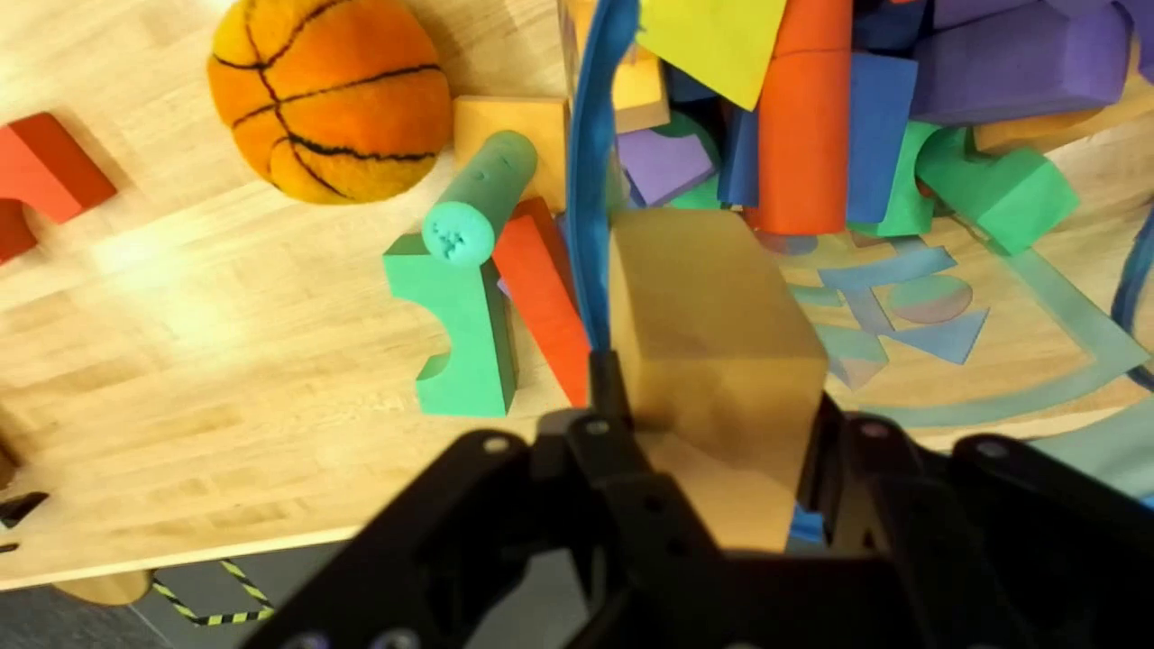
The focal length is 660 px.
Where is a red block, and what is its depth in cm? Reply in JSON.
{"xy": [546, 303], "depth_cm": 43.7}
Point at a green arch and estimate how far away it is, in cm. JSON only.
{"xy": [468, 339], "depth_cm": 51.0}
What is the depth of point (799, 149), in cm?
28.6
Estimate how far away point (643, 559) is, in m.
0.085
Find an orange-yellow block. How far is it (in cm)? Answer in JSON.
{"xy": [721, 289], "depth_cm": 15.2}
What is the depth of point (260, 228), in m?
0.536
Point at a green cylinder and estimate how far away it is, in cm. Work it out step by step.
Pixel: (477, 197)
Opposite edges: (451, 181), (512, 214)
Apparent size = sqrt((512 - 451)^2 + (214 - 181)^2) = 69 px
Physical size: about 3.6 cm
Depth = focal length * physical size / apparent size = 660 * 3.6 / 69 = 34.4 cm
